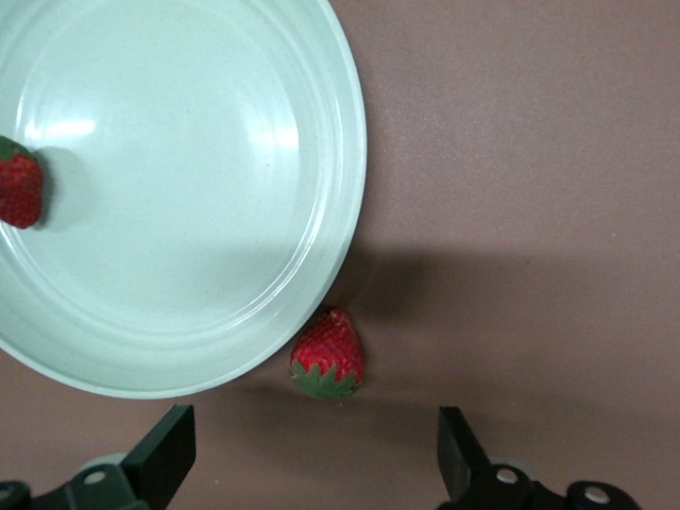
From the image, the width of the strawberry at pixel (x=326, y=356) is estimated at 2.9 cm.
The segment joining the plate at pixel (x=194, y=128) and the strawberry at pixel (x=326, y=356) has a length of 11.0 cm.
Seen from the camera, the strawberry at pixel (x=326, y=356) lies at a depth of 16.4 cm.
